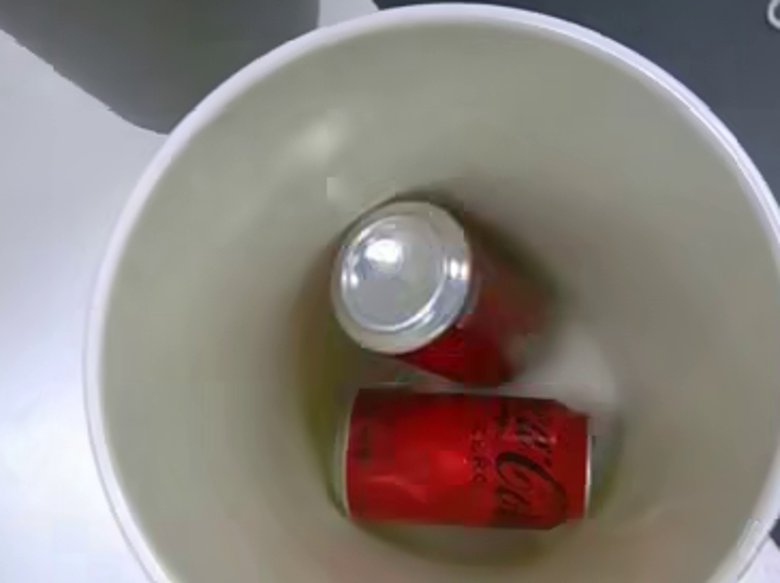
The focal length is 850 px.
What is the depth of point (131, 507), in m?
0.23
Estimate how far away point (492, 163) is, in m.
0.30
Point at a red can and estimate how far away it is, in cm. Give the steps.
Position in the image: (387, 455)
Endpoints: (460, 524), (467, 393)
Apparent size = sqrt((467 - 460)**2 + (524 - 393)**2) = 131 px
True size ~ 5.6 cm
Depth = focal length * true size / apparent size = 850 * 5.6 / 131 = 36.3 cm
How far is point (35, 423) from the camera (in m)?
0.50
